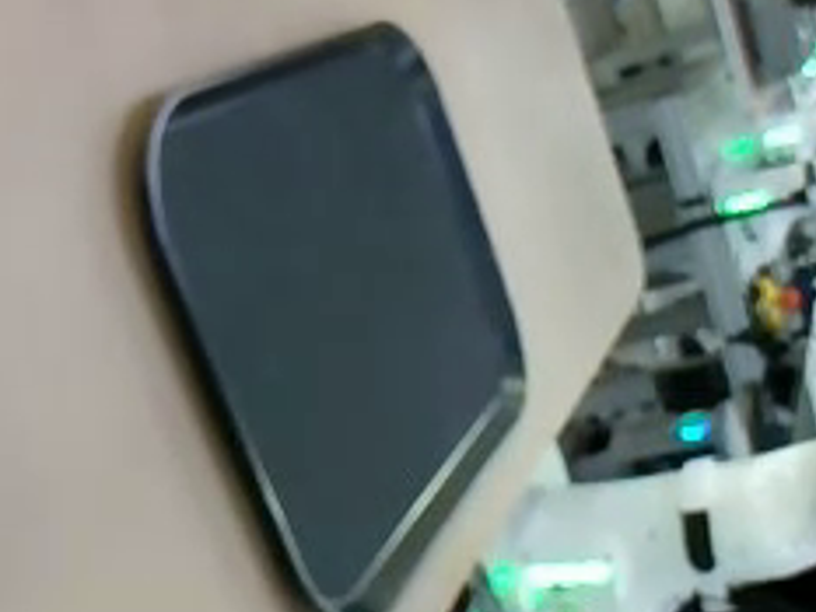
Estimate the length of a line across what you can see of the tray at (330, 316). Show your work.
Real size: about 26.4 cm
Opposite edges: (256, 63), (426, 548)
Apparent size = sqrt((426 - 256)^2 + (548 - 63)^2) = 514 px
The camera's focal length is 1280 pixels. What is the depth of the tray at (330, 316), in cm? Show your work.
Depth = focal length * real size / apparent size = 1280 * 26.4 / 514 = 65.7 cm
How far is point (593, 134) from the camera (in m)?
1.171
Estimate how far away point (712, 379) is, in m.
2.567
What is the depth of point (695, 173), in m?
2.486
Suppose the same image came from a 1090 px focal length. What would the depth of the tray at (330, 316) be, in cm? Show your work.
Depth = focal length * real size / apparent size = 1090 * 26.4 / 514 = 56.0 cm
